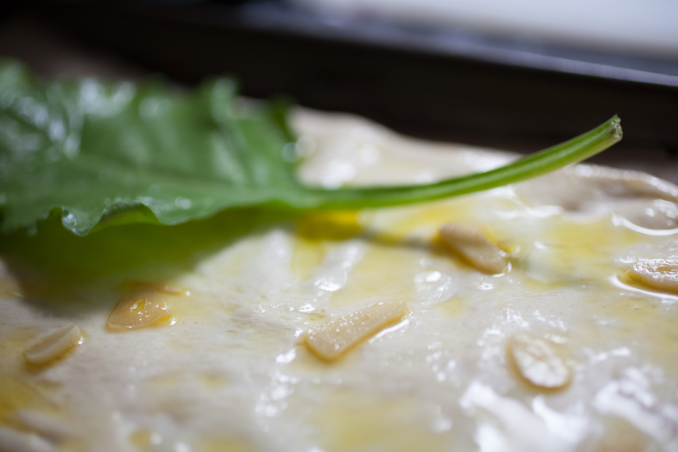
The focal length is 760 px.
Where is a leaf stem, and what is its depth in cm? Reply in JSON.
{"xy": [471, 181], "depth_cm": 11.3}
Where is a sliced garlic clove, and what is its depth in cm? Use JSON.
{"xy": [352, 329], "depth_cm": 9.7}
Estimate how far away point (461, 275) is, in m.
0.11
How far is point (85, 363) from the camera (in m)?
0.10
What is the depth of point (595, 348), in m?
0.09
